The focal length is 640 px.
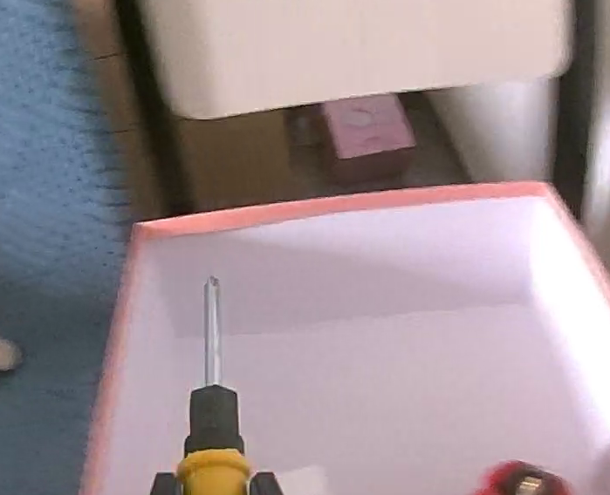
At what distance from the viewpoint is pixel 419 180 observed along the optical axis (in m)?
1.291

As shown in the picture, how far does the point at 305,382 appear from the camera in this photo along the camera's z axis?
47.2 centimetres

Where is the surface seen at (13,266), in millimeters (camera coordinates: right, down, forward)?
(-237, 11, 483)

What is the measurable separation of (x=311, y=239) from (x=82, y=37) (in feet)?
0.713

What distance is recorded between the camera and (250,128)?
1.133 m

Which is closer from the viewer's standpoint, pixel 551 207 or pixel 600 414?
pixel 600 414

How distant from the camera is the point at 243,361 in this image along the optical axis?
1.614ft

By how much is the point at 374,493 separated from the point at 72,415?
0.797 feet

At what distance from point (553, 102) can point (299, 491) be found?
13.90 inches

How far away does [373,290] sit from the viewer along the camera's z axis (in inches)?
19.81

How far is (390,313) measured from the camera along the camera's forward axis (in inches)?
20.39

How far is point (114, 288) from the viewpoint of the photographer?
49.9cm

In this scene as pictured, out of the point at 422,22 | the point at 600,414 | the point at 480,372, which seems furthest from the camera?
the point at 480,372

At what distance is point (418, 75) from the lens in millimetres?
438

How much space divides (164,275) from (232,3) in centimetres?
20.7

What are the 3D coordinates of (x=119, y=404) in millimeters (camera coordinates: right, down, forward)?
(-105, 89, 345)

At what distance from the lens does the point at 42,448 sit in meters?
0.441

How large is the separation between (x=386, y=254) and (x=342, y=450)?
0.489 ft

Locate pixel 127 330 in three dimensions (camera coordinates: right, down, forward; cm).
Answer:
(-10.9, 5.1, 38.1)

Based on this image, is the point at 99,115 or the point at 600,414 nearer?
the point at 600,414

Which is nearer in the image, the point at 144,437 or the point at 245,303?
the point at 144,437

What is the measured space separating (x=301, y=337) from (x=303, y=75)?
8.10 inches

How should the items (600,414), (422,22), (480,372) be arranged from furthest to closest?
(480,372), (422,22), (600,414)
